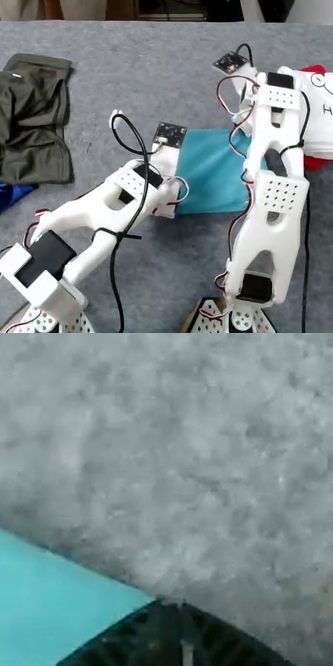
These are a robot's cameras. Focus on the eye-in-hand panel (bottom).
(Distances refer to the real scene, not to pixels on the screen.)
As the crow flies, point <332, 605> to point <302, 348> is 47 mm.
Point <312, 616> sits 123 mm from the camera.
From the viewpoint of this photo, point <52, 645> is 123 mm away.
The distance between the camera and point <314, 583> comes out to 121 mm.
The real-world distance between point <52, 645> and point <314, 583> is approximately 49 mm.
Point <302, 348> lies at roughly 109 mm from the camera.
